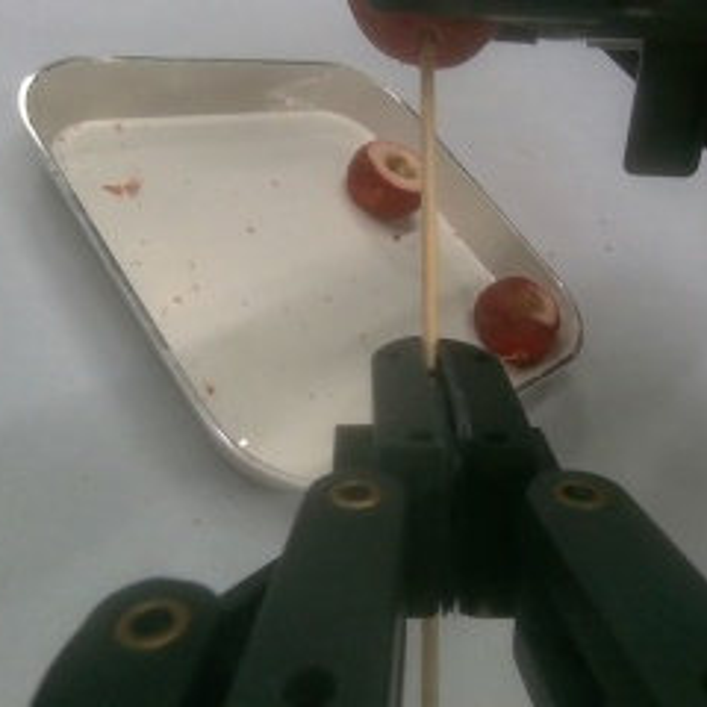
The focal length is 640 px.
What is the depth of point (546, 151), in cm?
34.3
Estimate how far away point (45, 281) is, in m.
0.16
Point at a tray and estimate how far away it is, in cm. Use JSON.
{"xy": [195, 148], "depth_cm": 21.1}
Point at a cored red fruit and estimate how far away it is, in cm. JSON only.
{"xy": [514, 310], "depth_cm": 21.3}
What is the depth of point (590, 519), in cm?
6.5
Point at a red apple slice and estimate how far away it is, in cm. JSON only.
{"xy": [384, 169], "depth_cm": 22.2}
